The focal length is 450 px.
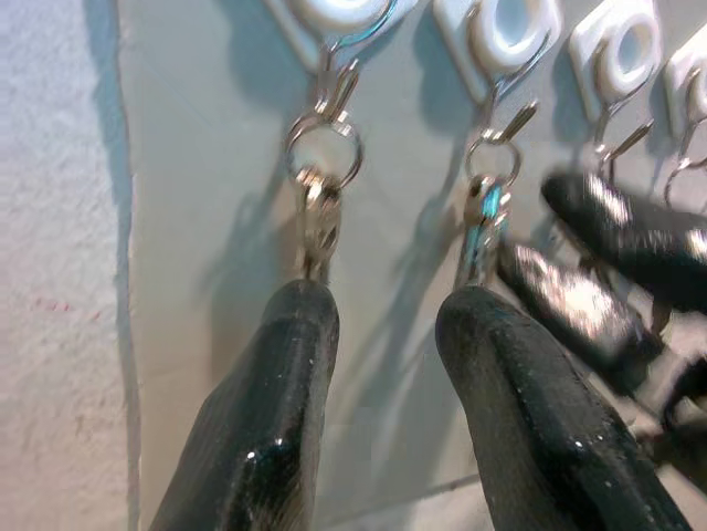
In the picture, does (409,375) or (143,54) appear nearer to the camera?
(143,54)

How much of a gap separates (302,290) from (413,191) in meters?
0.071

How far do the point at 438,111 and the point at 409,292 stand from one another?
6.4 centimetres

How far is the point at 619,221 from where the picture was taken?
130 mm

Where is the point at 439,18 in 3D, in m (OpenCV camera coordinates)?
(0.025, -0.076, 0.136)

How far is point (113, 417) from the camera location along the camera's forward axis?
0.452 ft

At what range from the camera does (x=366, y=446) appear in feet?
0.607

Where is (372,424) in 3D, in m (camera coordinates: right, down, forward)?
(0.006, 0.063, 0.183)

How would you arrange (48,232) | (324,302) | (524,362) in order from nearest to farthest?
1. (524,362)
2. (324,302)
3. (48,232)

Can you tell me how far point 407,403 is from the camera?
18.7cm

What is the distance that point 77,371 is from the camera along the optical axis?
129 millimetres

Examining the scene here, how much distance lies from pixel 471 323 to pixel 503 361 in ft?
0.053

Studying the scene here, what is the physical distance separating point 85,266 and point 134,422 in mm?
53

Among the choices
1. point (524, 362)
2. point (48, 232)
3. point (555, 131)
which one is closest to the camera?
point (524, 362)

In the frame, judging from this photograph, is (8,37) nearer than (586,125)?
Yes

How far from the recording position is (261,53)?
0.118 meters

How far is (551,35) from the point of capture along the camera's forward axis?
0.499ft

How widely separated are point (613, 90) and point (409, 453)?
0.565 feet

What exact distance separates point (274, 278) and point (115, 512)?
0.096m

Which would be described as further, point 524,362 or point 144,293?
point 144,293

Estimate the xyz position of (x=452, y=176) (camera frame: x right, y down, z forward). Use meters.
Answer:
(0.033, -0.032, 0.157)

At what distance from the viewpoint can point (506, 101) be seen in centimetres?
15.6

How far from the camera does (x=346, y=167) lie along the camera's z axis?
137 mm
